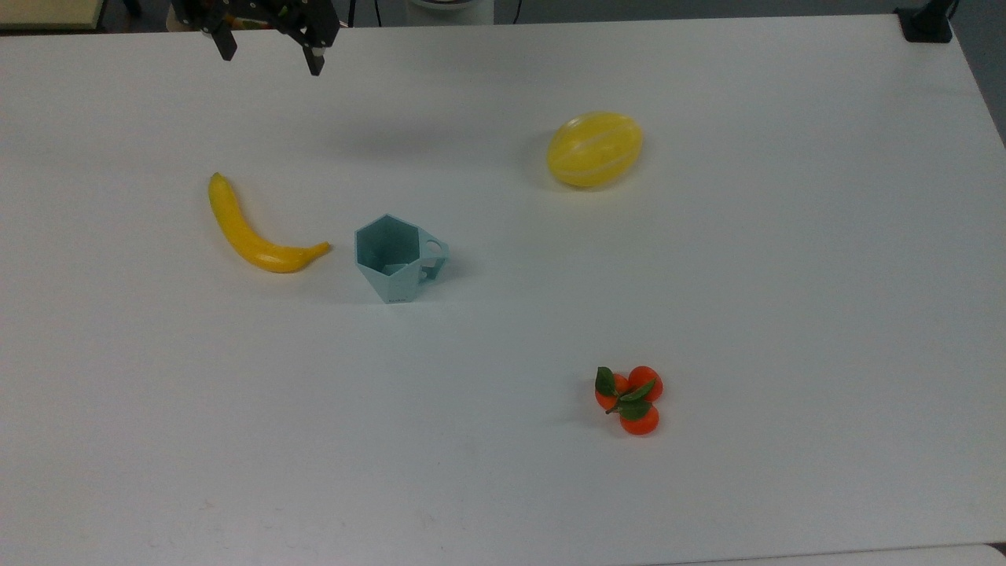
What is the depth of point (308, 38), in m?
0.654
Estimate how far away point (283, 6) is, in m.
0.624
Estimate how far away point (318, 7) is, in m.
0.621
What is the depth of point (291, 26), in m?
0.642
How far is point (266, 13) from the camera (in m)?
0.623
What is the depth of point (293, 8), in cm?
65.1
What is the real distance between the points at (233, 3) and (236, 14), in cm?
1.3
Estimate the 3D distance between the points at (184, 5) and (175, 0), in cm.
0.8
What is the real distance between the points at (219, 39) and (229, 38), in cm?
1.6
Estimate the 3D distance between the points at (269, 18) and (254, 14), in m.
0.013
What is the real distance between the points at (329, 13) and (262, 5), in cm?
5.9
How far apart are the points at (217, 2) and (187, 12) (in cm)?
5.0
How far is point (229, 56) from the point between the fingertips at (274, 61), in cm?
4.4
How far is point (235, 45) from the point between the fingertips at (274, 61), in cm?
4.5
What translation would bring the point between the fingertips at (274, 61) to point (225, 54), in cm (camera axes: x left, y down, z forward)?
4.5, -0.4, -1.1
